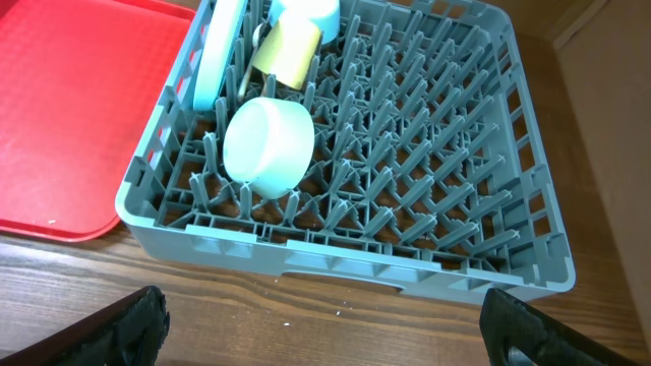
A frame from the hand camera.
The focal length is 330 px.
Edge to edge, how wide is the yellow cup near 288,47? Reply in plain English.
The real-world width of the yellow cup near 288,47 is close to 62mm.
